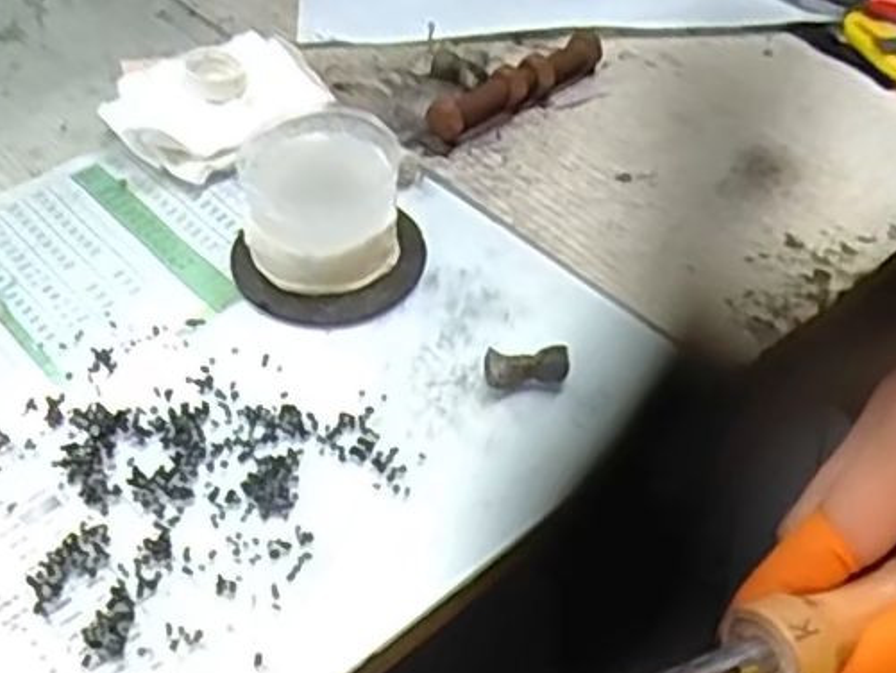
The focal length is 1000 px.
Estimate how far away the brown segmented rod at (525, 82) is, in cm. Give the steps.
Opposite edges: (426, 130), (601, 40)
Real size ≈ 10.0 cm
Size in the image = sqrt((601 - 426)^2 + (130 - 40)^2) = 197 px
Depth = focal length * real size / size in the image = 1000 * 10.0 / 197 = 50.8 cm
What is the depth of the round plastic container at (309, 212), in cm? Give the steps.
Opposite edges: (326, 107), (326, 295)
Real size ≈ 8.0 cm
Size in the image = 295 - 107 = 188 px
Depth = focal length * real size / size in the image = 1000 * 8.0 / 188 = 42.6 cm
